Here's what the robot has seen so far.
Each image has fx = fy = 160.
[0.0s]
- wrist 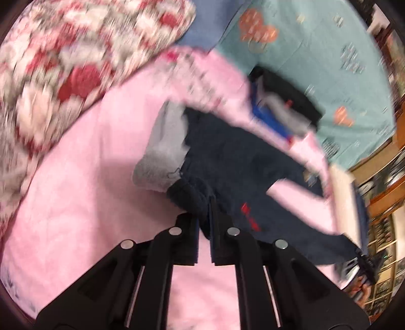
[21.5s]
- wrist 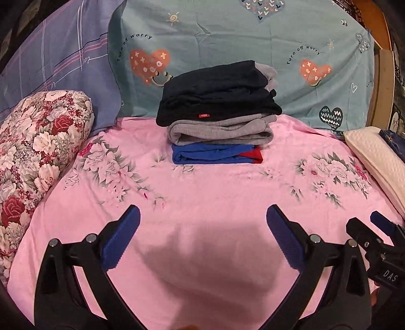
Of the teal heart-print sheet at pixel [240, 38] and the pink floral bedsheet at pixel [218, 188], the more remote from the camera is the teal heart-print sheet.
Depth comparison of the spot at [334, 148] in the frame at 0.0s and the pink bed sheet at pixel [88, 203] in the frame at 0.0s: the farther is the spot at [334, 148] in the frame at 0.0s.
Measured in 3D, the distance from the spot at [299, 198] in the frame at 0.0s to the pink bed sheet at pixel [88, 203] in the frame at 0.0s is 50 cm.
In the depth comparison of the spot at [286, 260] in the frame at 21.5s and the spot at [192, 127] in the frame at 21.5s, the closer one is the spot at [286, 260] in the frame at 21.5s.
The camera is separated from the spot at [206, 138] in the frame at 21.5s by 31 cm.
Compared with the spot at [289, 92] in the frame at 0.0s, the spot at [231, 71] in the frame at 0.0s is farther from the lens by 9 cm.
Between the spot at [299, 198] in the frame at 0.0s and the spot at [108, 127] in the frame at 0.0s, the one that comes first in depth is the spot at [108, 127] in the frame at 0.0s.
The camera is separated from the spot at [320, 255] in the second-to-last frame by 25 cm.
